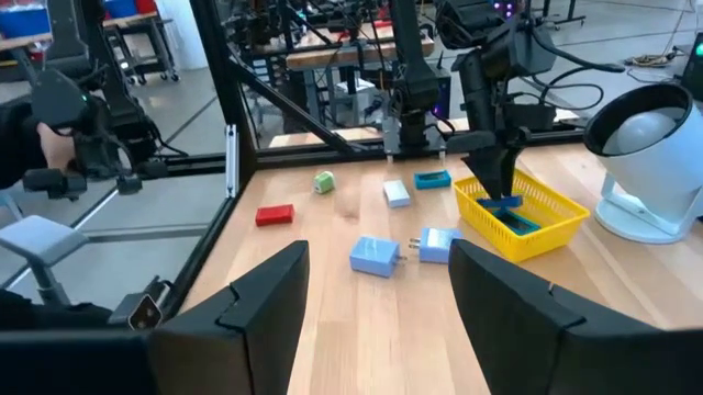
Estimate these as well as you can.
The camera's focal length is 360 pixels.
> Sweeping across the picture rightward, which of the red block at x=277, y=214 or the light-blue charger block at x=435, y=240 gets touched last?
The light-blue charger block.
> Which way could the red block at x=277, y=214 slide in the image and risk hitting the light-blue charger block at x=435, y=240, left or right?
Right.
